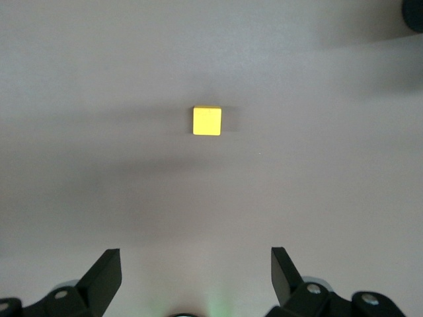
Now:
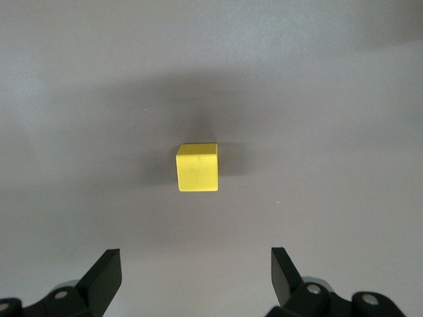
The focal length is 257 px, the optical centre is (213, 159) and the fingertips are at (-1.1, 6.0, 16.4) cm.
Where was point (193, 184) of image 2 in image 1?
[203, 129]
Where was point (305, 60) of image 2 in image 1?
[280, 52]
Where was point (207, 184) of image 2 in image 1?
[213, 130]
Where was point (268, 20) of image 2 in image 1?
[258, 25]
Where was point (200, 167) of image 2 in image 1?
[209, 116]
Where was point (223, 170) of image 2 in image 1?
[224, 124]
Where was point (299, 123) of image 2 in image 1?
[276, 95]
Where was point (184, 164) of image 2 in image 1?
[198, 114]
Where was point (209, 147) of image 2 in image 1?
[215, 106]
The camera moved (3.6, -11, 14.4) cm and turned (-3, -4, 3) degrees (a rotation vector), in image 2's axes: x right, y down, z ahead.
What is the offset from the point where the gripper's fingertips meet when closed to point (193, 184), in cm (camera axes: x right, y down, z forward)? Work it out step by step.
In image 1: (203, 129)
Lens distortion: small
Without the rotation = (203, 129) rotated by (3, 4, -3) degrees = (219, 115)
Disparity in y = 115 − 184 = -69 px
Pixels from centre = 115 − 159 = -44 px
Depth = (focal length × move down − pixels from centre × move ahead) ÷ disparity = (257 × (-11) − (-44) × 14.4) ÷ (-69) = (-2827 − (-633.6)) ÷ (-69) = -2193.4 ÷ (-69) = 31.8 cm
Right of the camera = (x − centre x) × depth ÷ focal length = (193 − 213) × 31.8 ÷ 257 = -2.5 cm
Down from the camera = (y − centre y) × depth ÷ focal length = (184 − 159) × 31.8 ÷ 257 = 3.1 cm
Offset = (right, down, depth) − fingertips = (-2.5, 3.1, 31.8) − (-1.1, 6.0, 16.4) = (-1.4, -2.9, 15.4) cm
Between the fingers? no
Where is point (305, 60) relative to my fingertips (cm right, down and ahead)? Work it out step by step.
In image 1: (280, 52)
Lens distortion: small
Without the rotation = (280, 52) rotated by (3, 4, -3) degrees = (295, 29)
Disparity in y = 29 − 60 = -31 px
Pixels from centre = 29 − 159 = -130 px
Depth = (focal length × move down − pixels from centre × move ahead) ÷ disparity = (257 × (-11) − (-130) × 14.4) ÷ (-31) = (-2827 − (-1872)) ÷ (-31) = -955 ÷ (-31) = 30.8 cm
Right of the camera ≈ 11.1 cm
Down from the camera ≈ -12.0 cm
Offset = (right, down, depth) − fingertips = (11.1, -12.0, 30.8) − (-1.1, 6.0, 16.4) = (12.2, -18.0, 14.4) cm
Between the fingers? no
